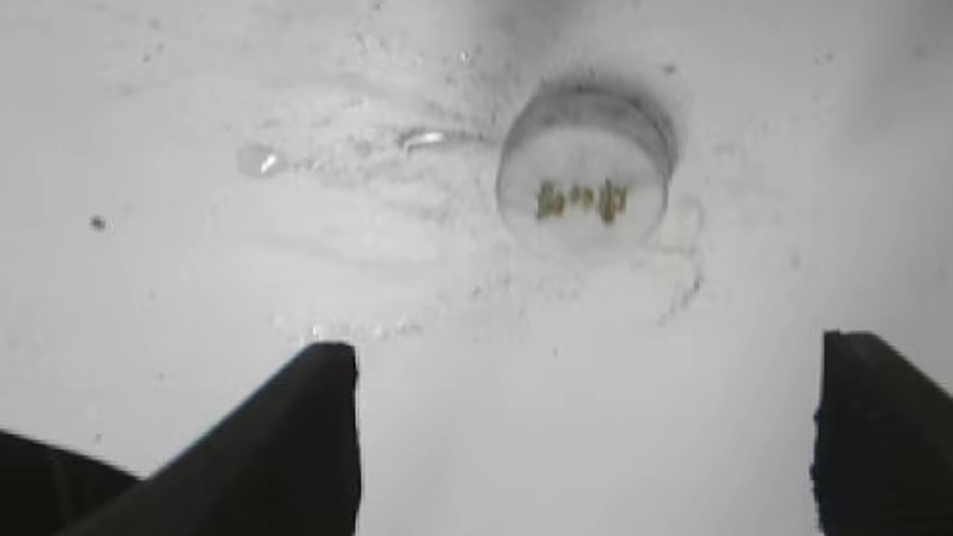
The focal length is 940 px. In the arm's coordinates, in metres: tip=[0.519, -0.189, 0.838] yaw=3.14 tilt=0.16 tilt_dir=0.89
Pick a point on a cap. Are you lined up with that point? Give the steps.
Cap: pixel (585, 168)
Going straight down, the gripper lands at: (613, 223)
Offset right in the picture ≈ -0.005 m
Offset up in the picture ≈ 0.010 m
Picture right, in the arm's axes = (cos(yaw), sin(yaw)) = (cos(3.14), sin(3.14)) = (-1.000, 0.002)
Picture up, in the arm's axes = (-sin(yaw), cos(yaw)) = (-0.002, -1.000)
Move = offset right · picture right + offset up · picture up = -0.005 · (-1.000, 0.002) + 0.010 · (-0.002, -1.000) = (0.005, -0.010) m
New position = tip + move = (0.519, -0.189) + (0.005, -0.010) = (0.524, -0.199) m
Distance to move = √(0.005² + (-0.010)²) = 0.011 m
Lined up (within 0.02 m)? 0.011 < 0.02, so yes
